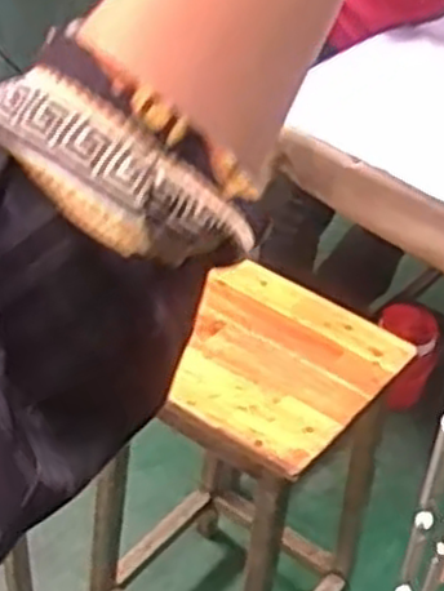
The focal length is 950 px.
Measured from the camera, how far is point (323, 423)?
106.9 cm

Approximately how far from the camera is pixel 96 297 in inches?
12.21

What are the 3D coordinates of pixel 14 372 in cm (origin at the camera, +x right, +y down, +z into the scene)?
(-6.8, 2.6, 31.4)

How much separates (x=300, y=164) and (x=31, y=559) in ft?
2.795

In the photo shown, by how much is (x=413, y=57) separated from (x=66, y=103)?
50.86 inches

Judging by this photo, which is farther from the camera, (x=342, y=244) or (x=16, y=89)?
(x=342, y=244)

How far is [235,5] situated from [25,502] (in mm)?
165

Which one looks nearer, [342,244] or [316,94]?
[316,94]

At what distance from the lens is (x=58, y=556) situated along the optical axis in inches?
65.14

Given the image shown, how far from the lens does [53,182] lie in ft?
0.938

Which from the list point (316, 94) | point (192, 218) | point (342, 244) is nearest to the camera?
point (192, 218)

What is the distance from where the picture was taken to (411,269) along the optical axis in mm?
1998

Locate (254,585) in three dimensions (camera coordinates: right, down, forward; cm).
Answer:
(4.2, 37.2, 118.9)

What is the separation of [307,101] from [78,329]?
4.053 feet

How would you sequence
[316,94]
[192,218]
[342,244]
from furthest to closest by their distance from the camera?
[342,244], [316,94], [192,218]

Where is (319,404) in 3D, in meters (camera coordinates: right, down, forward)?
(0.112, 0.126, 1.087)

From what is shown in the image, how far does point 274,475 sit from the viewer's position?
1037mm

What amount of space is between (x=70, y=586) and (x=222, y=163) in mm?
1463

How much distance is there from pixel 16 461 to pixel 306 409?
802 millimetres

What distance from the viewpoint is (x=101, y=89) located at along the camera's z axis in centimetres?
29.4

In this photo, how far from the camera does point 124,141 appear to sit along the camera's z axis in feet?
0.950

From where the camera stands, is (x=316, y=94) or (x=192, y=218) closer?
(x=192, y=218)

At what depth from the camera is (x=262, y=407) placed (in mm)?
1092
